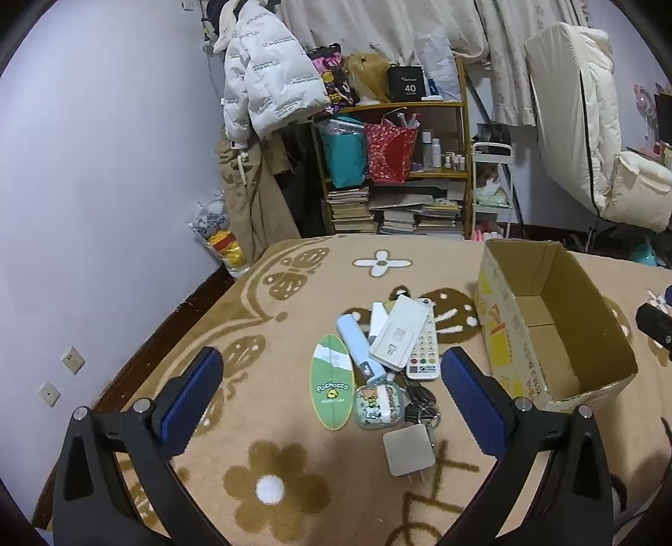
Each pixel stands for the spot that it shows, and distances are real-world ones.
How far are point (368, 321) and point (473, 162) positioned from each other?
0.938m

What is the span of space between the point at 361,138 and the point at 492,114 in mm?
732

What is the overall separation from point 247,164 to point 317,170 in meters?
0.366

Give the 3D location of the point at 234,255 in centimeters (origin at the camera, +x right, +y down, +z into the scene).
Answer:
(-49.3, -9.7, 123.7)

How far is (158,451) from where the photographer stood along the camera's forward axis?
0.043 meters

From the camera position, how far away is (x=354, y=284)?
47.1cm

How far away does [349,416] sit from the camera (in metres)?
0.268

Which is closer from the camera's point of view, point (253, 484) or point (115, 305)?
point (253, 484)

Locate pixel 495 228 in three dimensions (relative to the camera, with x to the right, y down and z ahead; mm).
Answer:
(856, -241, 1149)

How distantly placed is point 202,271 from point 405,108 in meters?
1.249

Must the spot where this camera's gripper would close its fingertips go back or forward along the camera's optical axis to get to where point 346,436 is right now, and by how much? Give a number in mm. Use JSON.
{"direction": "forward", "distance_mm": 120}

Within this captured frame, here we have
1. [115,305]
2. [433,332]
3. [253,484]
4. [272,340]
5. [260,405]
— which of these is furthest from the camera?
[115,305]

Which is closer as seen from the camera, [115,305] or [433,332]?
[433,332]

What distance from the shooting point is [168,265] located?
1.066m

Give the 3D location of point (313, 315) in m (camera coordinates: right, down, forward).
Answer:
(-0.031, 0.067, 0.422)

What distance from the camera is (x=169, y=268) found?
106.8 cm

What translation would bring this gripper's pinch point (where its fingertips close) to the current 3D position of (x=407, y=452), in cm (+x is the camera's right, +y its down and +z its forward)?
(7.6, 14.4, 7.7)

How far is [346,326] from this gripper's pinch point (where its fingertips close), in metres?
0.231

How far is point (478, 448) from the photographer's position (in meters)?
0.202

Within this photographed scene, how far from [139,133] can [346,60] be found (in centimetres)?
101.0

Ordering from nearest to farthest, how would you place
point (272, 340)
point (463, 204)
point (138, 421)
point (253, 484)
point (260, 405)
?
point (138, 421) < point (253, 484) < point (260, 405) < point (272, 340) < point (463, 204)

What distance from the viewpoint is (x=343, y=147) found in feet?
3.310

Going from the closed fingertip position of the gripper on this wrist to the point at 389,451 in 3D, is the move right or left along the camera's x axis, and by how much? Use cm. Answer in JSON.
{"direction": "right", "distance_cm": 5.8}

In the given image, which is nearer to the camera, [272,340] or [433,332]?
[433,332]

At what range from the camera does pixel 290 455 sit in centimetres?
23.6

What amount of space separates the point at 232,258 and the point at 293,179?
51.3 centimetres

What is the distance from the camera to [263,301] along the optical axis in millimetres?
493
